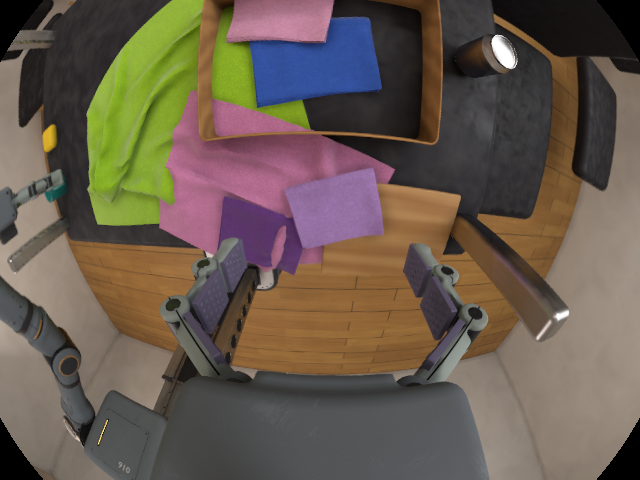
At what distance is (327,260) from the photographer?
398mm

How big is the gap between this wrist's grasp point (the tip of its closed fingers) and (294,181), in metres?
0.224

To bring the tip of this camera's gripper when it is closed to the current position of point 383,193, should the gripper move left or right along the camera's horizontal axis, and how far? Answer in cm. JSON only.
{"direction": "right", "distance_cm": 9.7}

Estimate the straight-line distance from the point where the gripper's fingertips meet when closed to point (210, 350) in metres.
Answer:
0.091

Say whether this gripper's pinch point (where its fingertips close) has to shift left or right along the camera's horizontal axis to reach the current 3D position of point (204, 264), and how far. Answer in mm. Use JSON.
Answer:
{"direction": "left", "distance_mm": 65}

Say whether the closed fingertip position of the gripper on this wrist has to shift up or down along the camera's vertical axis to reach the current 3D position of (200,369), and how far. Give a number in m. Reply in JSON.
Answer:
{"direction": "down", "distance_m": 0.038}

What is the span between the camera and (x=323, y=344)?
1.845 meters

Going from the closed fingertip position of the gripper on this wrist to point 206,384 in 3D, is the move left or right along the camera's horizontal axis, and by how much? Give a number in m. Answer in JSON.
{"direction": "left", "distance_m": 0.031}

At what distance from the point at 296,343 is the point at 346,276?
2.927ft

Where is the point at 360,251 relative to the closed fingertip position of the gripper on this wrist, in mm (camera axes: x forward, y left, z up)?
(248, -68, -11)

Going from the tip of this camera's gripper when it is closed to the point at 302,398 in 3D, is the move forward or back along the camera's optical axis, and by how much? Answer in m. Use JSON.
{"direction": "back", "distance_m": 0.099}

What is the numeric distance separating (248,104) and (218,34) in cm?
13.9

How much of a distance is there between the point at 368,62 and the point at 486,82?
217mm

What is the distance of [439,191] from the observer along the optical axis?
1.089 feet

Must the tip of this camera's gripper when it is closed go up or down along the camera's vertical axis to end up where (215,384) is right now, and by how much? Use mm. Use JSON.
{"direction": "down", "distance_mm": 26}

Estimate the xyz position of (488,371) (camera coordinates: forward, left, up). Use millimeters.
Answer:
(1898, -2178, -1699)

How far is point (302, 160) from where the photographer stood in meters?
0.318

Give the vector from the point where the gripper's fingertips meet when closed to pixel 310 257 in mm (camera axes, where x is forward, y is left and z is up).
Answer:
(265, 21, -23)

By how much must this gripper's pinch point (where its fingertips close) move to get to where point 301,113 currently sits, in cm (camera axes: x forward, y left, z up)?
(14.5, 3.1, 19.4)

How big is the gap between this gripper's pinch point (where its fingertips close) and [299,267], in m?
1.298
